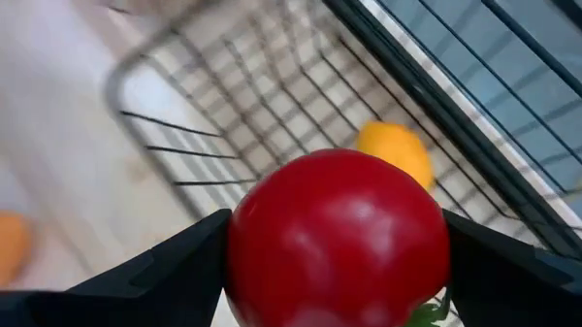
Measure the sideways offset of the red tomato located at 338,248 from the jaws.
3 millimeters left
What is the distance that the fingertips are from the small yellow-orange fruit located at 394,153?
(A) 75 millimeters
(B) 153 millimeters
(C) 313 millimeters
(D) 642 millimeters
B
